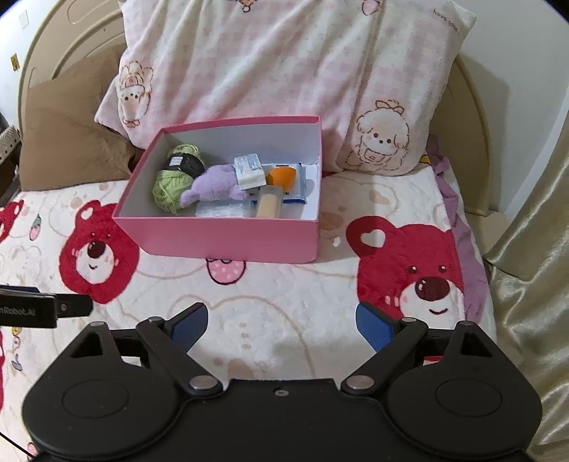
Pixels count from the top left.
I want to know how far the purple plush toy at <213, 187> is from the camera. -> 0.374 m
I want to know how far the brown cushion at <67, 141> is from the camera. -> 0.454 m
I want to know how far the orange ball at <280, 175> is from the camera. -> 0.390 m
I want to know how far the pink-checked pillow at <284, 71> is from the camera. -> 0.356 m
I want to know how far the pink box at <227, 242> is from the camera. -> 0.332 m
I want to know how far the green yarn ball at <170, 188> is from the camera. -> 0.383 m
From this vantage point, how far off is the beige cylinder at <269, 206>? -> 0.377 m
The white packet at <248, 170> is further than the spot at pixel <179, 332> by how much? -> 0.285 m
